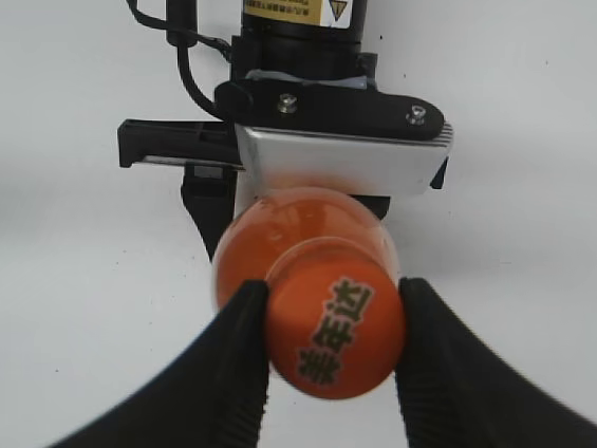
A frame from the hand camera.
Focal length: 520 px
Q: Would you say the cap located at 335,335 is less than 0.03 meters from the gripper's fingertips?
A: Yep.
